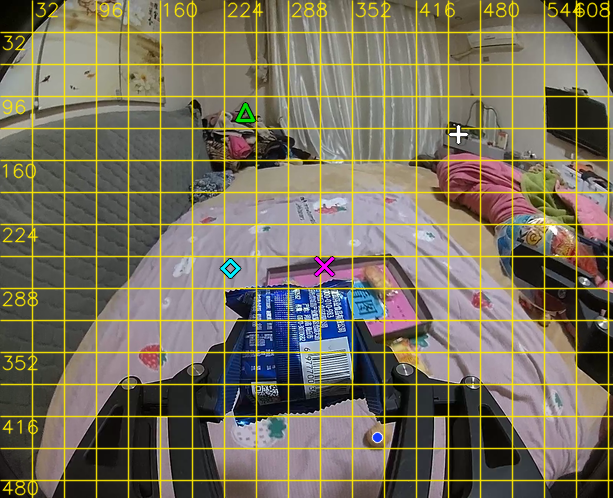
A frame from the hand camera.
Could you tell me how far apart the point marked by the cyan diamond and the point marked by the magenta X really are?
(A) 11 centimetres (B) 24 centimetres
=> (B)
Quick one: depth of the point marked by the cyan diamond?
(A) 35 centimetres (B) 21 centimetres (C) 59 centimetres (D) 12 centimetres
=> (C)
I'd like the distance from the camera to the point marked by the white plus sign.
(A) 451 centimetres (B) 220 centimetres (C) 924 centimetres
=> (B)
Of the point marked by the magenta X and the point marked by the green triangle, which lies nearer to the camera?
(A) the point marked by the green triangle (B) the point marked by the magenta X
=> (B)
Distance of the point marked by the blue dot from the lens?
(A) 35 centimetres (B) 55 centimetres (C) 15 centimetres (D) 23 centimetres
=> (D)
